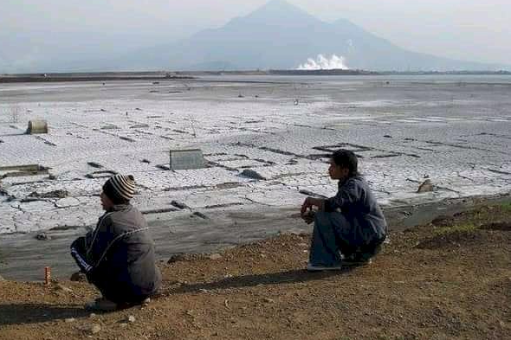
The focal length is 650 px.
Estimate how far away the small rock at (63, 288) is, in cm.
601.2
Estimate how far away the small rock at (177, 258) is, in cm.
744.5
